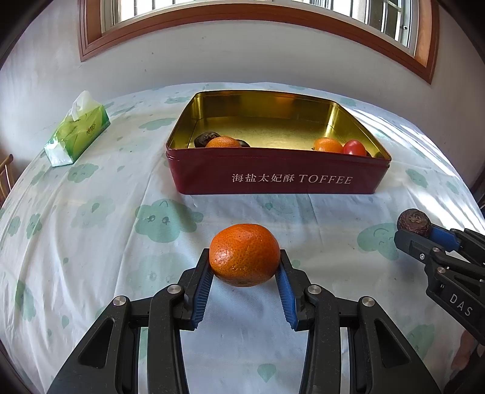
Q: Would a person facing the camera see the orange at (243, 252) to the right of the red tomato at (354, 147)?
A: Yes.
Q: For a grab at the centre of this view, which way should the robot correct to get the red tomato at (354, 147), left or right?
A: Right.
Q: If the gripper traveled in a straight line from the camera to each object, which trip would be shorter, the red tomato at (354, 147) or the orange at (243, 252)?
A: The orange.
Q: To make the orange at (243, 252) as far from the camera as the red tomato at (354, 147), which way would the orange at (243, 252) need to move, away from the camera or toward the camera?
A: Away from the camera.
